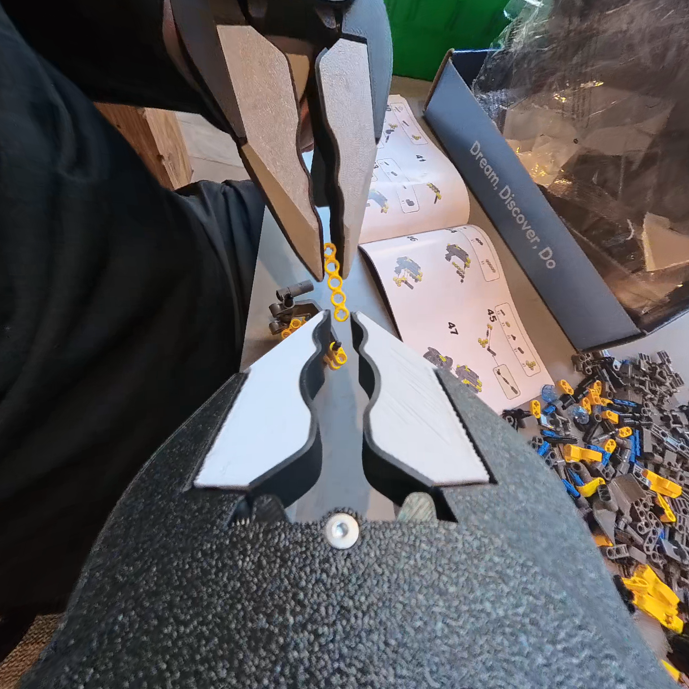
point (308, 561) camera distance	1.9 in
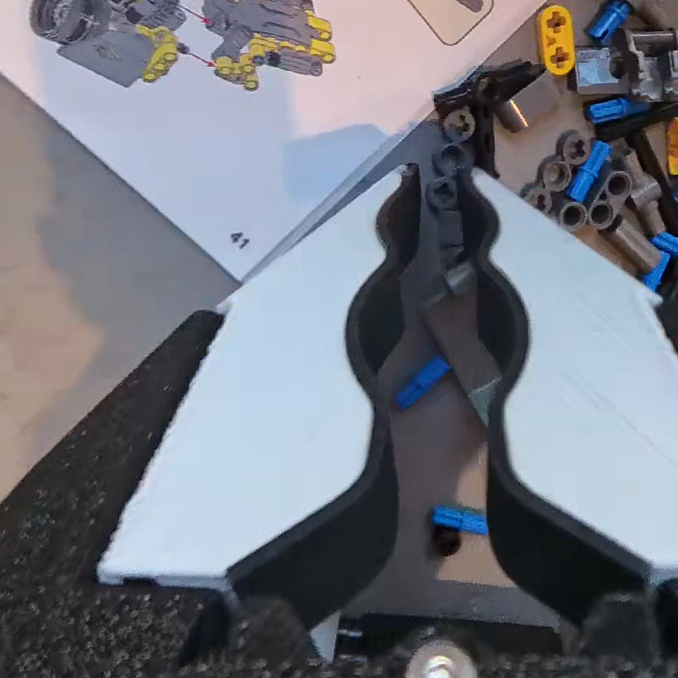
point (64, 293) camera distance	6.2 in
